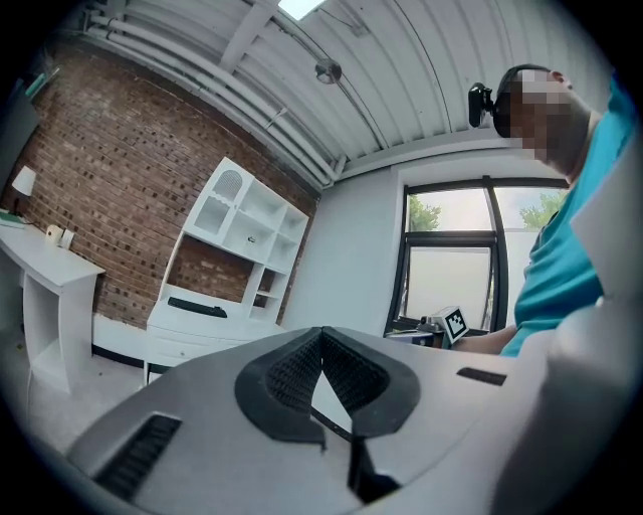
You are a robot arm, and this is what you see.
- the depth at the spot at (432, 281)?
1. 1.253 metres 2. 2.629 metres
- 1
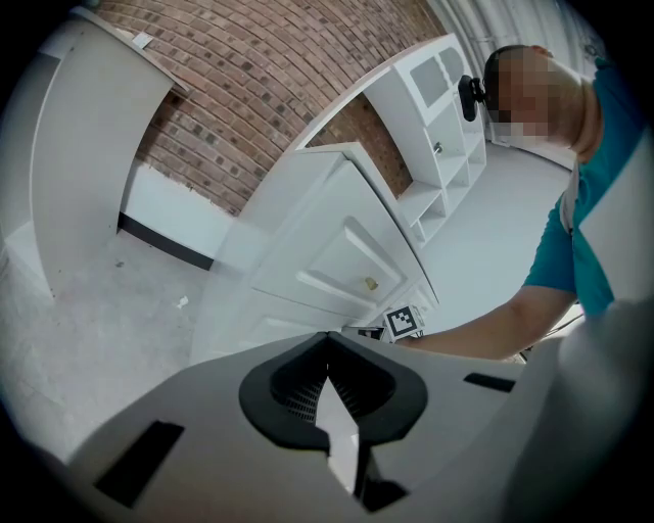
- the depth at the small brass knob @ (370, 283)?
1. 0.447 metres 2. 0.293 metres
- 2
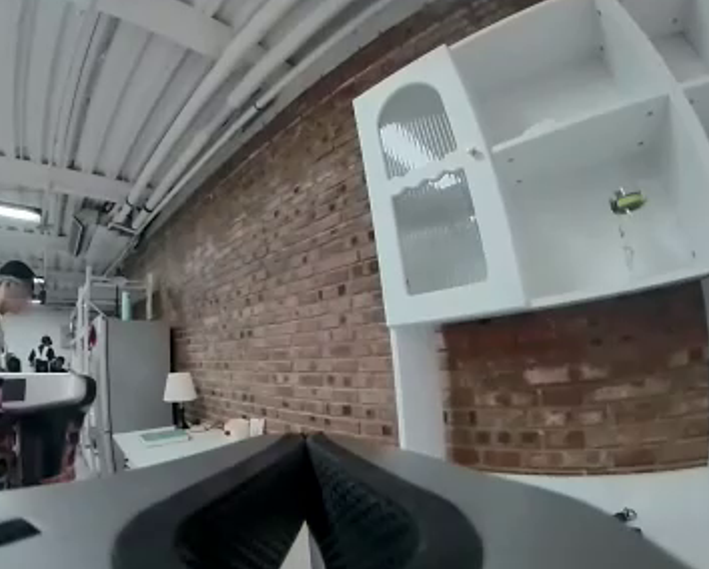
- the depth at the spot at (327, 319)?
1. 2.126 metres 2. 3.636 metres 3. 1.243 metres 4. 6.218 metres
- 3
